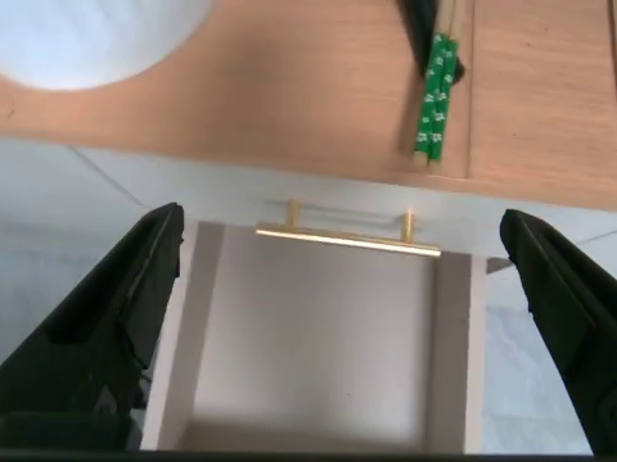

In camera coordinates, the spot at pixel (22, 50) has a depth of 0.21 m.
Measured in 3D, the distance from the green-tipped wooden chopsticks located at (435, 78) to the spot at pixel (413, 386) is 0.47 m.
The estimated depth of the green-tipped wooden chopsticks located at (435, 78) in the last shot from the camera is 0.22 m.
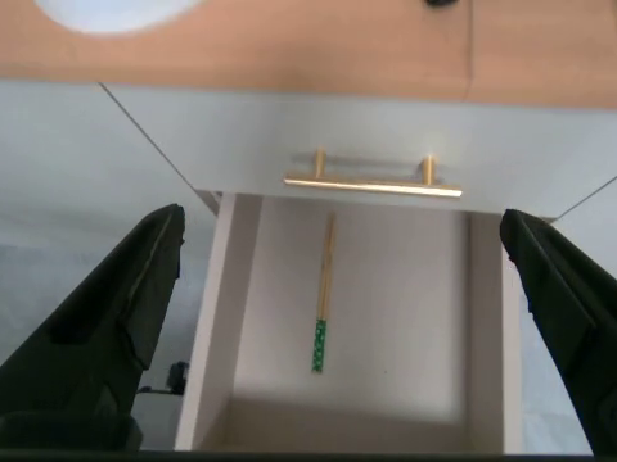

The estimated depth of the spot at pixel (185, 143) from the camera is 0.39 m.
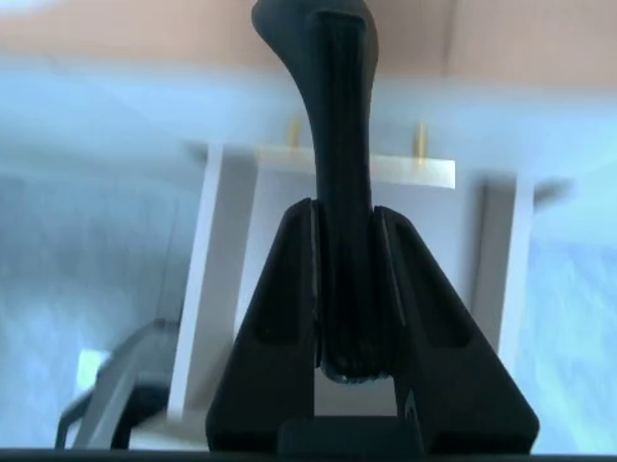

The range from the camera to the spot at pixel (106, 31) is 0.23 m.
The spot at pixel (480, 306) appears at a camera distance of 0.52 m.
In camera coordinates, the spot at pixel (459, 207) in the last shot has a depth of 0.58 m.
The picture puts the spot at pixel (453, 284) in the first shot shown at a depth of 0.55 m.
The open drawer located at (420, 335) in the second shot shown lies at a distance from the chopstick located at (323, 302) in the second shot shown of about 0.14 m.
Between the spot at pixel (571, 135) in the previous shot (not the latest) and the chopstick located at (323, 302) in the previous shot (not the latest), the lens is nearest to the spot at pixel (571, 135) in the previous shot (not the latest).
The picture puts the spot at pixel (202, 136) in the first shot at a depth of 0.24 m.
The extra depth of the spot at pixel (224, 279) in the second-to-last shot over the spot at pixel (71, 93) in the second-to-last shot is 0.16 m.
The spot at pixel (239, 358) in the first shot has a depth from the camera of 0.58 m.
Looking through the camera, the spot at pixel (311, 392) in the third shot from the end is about 0.58 m away.
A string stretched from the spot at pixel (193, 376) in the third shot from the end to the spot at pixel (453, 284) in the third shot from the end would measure 0.36 m.
